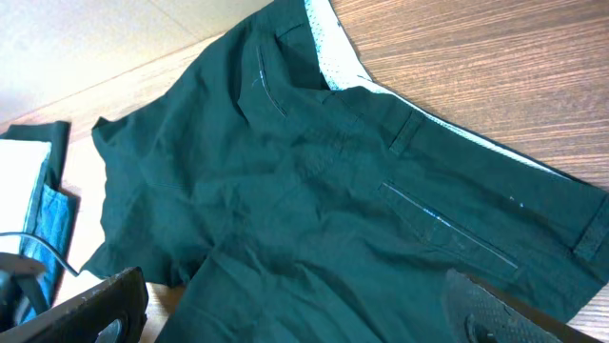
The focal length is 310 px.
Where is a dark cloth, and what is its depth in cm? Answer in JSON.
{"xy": [303, 199], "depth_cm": 35.2}
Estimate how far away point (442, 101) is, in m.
0.306
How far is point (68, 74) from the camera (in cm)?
54.1
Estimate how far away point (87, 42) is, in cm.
45.7
